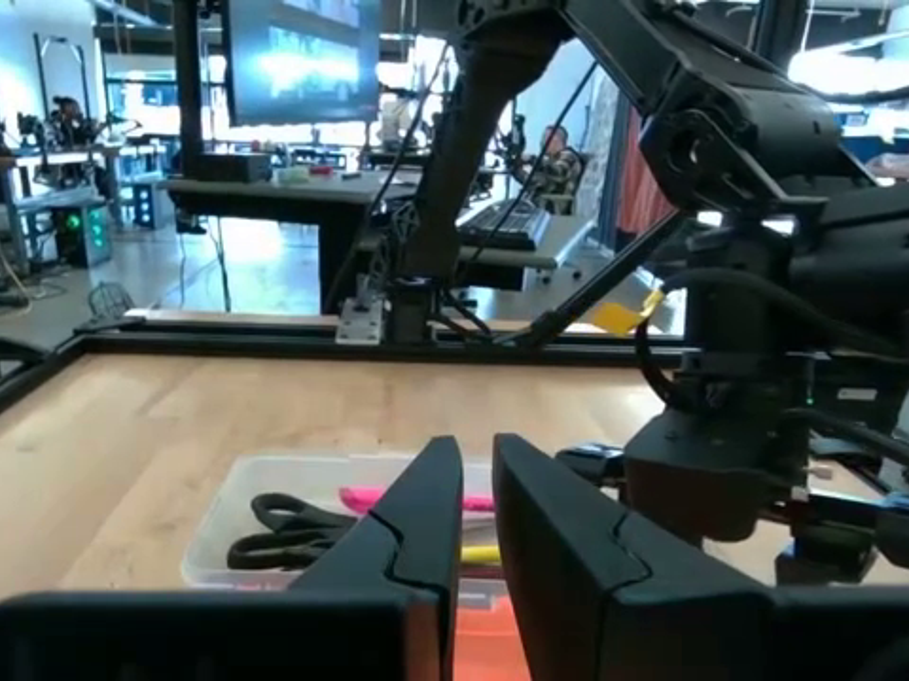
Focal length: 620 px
Along the gripper's forward direction, how far do the fingertips have left to the small black-handled scissors?
Answer:
About 0.220 metres.
Vertical offset of the small black-handled scissors w.r.t. gripper axis, tool frame.
Answer:
Down 0.178 metres.
The small black-handled scissors - right of the hand or not?
Answer:
No.
